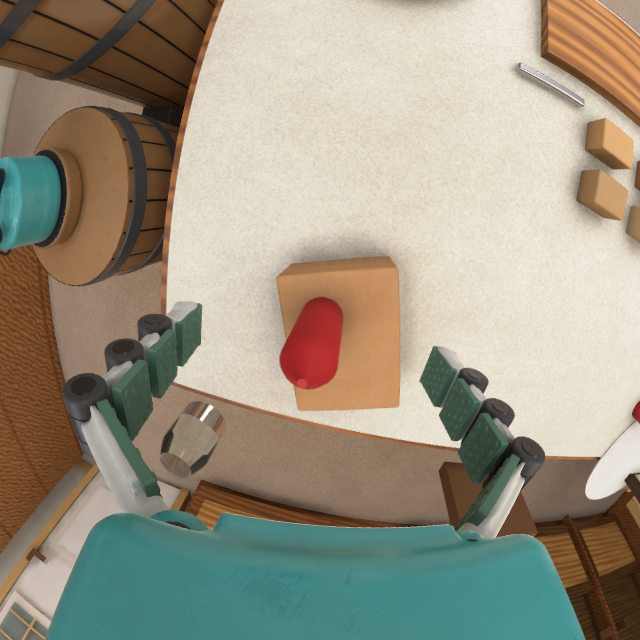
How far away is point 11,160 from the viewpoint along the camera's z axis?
25.9 centimetres

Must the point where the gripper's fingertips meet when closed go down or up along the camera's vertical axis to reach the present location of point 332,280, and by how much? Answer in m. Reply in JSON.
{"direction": "up", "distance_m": 0.057}

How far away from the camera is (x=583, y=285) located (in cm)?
37.6

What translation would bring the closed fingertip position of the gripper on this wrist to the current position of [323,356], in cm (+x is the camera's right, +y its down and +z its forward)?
(0.4, 1.6, 8.9)

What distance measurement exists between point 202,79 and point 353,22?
9.28 inches

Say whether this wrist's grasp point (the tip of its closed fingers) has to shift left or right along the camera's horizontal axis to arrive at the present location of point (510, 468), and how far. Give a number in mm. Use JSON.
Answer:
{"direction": "right", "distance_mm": 60}

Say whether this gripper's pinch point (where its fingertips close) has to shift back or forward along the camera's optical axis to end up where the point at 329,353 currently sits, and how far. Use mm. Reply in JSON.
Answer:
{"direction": "forward", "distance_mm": 94}

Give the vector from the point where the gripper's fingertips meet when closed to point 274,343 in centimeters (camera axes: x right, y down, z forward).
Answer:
(-7.0, 2.4, 32.3)

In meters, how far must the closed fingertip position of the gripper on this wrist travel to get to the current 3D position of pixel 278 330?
0.321

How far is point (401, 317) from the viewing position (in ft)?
1.426

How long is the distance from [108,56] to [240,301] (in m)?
0.496

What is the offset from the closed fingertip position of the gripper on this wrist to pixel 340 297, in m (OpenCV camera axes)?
(0.024, -0.038, 0.197)

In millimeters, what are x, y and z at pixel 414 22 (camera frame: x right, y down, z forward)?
(134, -422, 273)

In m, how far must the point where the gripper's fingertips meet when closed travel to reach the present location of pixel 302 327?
0.118

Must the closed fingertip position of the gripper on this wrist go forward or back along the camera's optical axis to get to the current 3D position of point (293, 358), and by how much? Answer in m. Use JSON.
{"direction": "forward", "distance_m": 0.088}

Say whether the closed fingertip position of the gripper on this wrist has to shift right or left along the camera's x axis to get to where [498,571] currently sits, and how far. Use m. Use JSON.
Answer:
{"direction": "right", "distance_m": 0.030}

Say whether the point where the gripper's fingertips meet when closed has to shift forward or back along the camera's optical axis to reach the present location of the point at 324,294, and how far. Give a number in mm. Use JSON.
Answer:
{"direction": "forward", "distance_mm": 198}

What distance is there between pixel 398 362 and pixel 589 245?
384 millimetres

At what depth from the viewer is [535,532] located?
357mm

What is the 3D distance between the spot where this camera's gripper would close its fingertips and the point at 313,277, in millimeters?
201
